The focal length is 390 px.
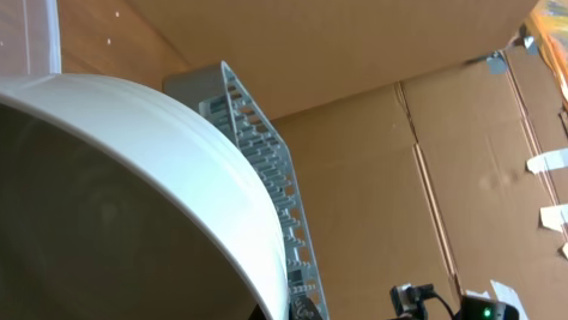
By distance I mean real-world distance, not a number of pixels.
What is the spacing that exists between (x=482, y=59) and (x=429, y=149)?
30.8cm

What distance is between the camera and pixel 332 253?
3.633 feet

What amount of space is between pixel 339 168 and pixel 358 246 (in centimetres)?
23.2

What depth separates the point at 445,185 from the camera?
3.574 feet

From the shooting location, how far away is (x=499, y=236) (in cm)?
104.1

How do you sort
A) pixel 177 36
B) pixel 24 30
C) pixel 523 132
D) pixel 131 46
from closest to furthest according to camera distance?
pixel 24 30 → pixel 131 46 → pixel 177 36 → pixel 523 132

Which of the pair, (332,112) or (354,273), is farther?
(332,112)

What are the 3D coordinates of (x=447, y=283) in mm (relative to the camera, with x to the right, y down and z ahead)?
(445, 336, 1038)

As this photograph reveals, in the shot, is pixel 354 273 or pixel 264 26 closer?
pixel 264 26

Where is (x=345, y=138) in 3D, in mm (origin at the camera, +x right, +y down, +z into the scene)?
(185, -63, 1168)

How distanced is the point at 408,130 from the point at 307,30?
525mm

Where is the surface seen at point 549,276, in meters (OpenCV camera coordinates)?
(0.700, 0.306, 0.999)

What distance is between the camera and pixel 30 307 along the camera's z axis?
124 millimetres

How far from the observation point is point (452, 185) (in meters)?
1.09

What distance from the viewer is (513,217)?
1043mm

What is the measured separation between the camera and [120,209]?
0.412ft

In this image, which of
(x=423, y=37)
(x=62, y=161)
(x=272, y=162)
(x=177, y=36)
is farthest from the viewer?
(x=423, y=37)

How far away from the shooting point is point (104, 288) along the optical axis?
0.13 metres

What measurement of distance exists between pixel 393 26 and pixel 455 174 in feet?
1.62

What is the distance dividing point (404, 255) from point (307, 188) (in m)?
0.33

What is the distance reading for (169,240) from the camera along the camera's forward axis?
12.7 cm

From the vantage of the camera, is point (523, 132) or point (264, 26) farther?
point (523, 132)

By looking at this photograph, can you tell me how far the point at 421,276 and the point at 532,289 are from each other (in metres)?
0.28
